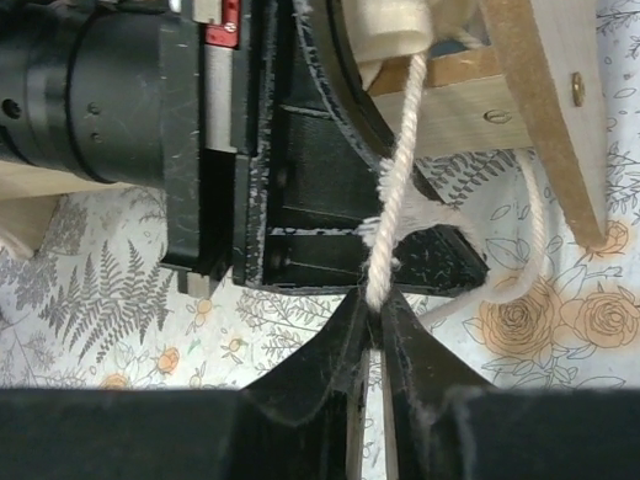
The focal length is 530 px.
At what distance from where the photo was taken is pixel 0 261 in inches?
21.76

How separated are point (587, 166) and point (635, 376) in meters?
0.10

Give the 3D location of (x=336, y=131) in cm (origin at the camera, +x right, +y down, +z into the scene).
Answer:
(0.5, -3.3, 16.1)

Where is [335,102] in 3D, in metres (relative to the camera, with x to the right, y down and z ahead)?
(0.005, -0.039, 0.150)

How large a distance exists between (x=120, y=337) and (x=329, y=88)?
12.72 inches

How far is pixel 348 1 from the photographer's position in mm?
167

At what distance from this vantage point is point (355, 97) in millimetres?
165

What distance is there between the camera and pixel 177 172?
0.500ft

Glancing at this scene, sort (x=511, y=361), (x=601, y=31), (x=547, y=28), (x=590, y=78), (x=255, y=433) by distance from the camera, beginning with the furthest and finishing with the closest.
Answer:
(x=601, y=31) > (x=511, y=361) > (x=590, y=78) > (x=547, y=28) > (x=255, y=433)

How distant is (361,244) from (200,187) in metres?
0.06

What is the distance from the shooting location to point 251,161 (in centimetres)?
15.7

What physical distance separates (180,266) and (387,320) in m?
0.07

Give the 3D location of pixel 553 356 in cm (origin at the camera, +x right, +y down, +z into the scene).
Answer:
(10.9, 5.4, 23.9)

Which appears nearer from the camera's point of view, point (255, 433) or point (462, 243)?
point (255, 433)

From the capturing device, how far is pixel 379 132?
6.76 inches

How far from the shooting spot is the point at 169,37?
0.14 metres

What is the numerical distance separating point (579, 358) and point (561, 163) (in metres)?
0.10

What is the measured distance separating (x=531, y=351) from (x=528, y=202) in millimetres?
79

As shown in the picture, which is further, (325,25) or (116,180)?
(116,180)

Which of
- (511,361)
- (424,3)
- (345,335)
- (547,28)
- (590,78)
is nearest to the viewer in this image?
(345,335)

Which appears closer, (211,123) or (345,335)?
(345,335)

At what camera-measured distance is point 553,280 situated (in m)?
0.25

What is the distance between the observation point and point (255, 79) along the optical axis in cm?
14.3
